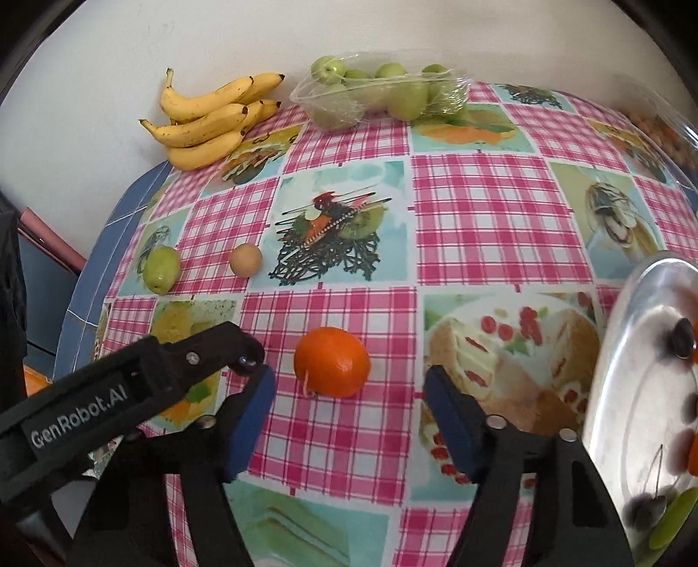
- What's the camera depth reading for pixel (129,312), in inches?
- 9.1 inches
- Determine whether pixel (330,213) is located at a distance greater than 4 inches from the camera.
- yes
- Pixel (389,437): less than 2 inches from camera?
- no
